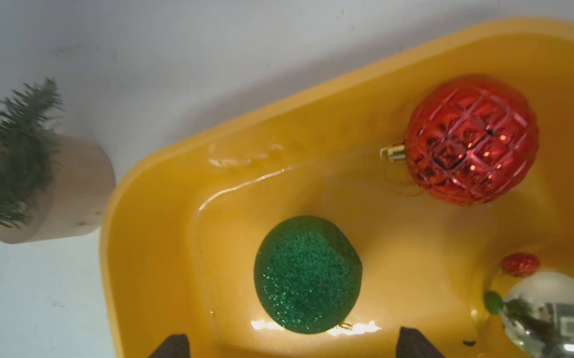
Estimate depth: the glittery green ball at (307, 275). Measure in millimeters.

The depth is 143 mm.

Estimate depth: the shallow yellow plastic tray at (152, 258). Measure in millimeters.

The depth is 167 mm.

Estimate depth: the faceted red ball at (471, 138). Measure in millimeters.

The depth is 132 mm.

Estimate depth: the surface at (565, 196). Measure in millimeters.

The depth is 155 mm.

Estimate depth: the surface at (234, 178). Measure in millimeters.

The depth is 192 mm.

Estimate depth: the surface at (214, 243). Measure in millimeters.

The depth is 197 mm.

